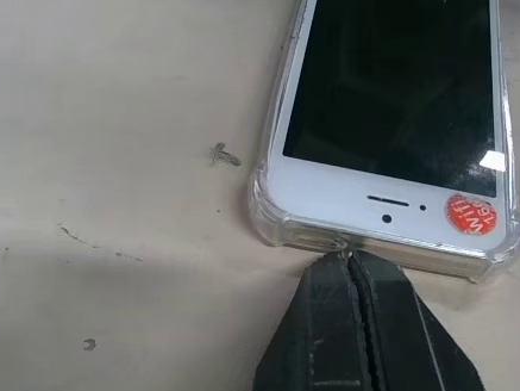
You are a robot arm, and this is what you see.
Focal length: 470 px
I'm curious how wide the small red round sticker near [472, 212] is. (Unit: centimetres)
Just about 1.2 cm.

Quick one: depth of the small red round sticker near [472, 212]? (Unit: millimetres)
That's 106 mm.

